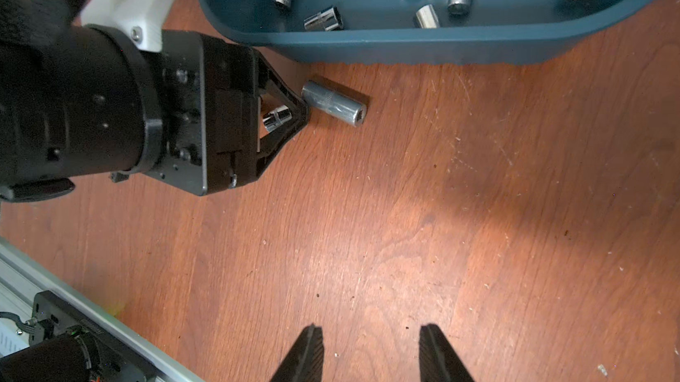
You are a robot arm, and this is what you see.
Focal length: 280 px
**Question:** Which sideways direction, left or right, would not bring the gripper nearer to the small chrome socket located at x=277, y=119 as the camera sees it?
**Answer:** Right

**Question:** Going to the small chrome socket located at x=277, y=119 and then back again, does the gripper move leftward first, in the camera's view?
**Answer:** Yes

